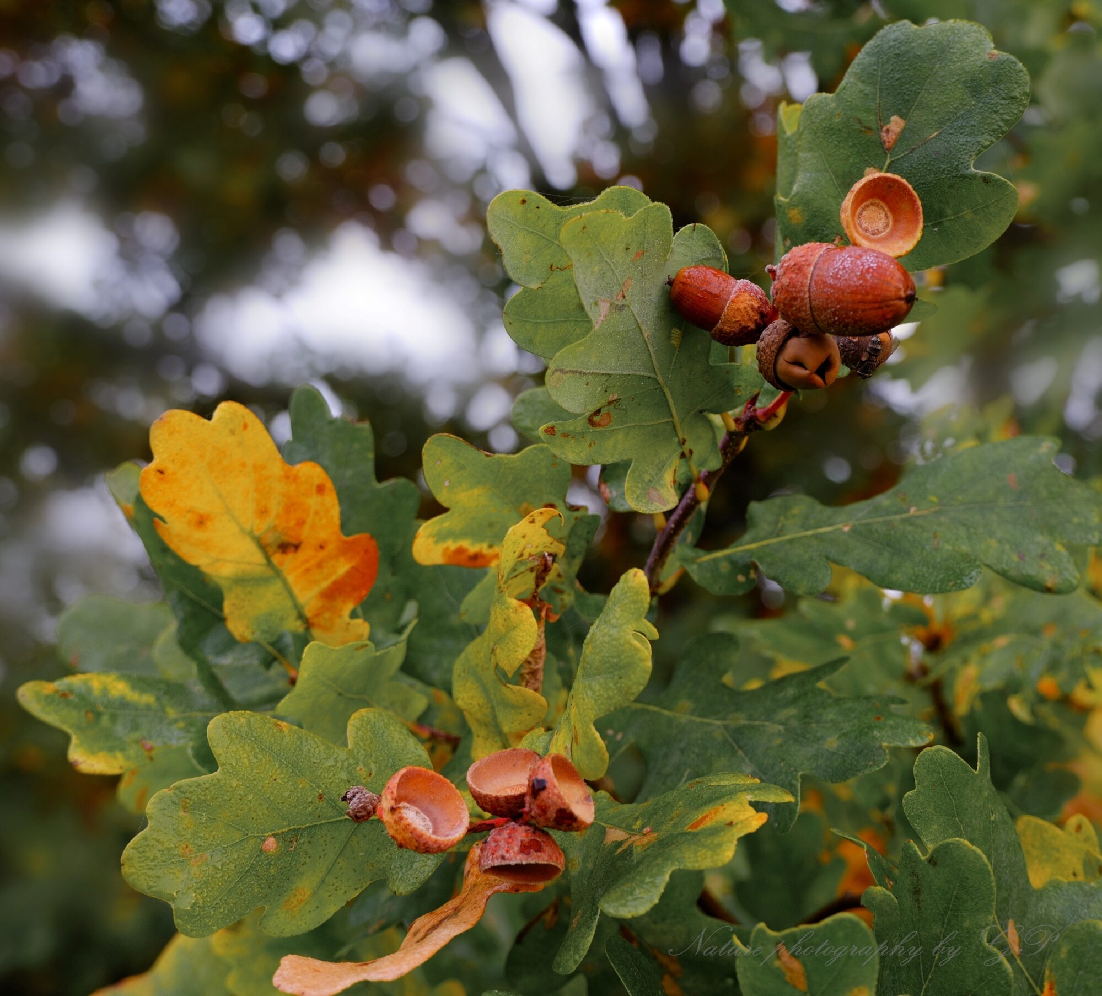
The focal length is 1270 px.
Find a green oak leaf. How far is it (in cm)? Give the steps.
Location: (758, 726)
Edges: (608, 717), (930, 737)
Span in the image = √((930 − 608)² + (737 − 717)²) = 323 px
Physical span ≈ 6.4 cm
Distance = focal length × physical span ÷ span in the image = 1270 × 6.4 ÷ 323 = 25.2 cm
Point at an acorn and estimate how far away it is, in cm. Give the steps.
Location: (841, 289)
Edges: (773, 282), (914, 296)
Span in the image = √((914 − 773)² + (296 − 282)²) = 142 px
Physical span ≈ 2.4 cm
Distance = focal length × physical span ÷ span in the image = 1270 × 2.4 ÷ 142 = 21.5 cm
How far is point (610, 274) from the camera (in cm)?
22.1
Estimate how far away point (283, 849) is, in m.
0.225
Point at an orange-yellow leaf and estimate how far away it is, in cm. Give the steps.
Location: (258, 527)
Edges: (159, 419), (359, 637)
Span in the image = √((359 − 159)² + (637 − 419)²) = 296 px
Physical span ≈ 6.1 cm
Distance = focal length × physical span ÷ span in the image = 1270 × 6.1 ÷ 296 = 26.2 cm
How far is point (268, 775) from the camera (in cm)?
22.2
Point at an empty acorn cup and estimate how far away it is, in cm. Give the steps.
Location: (883, 214)
Edges: (853, 185), (916, 245)
Span in the image = √((916 − 853)² + (245 − 185)²) = 87 px
Physical span ≈ 1.6 cm
Distance = focal length × physical span ÷ span in the image = 1270 × 1.6 ÷ 87 = 23.4 cm
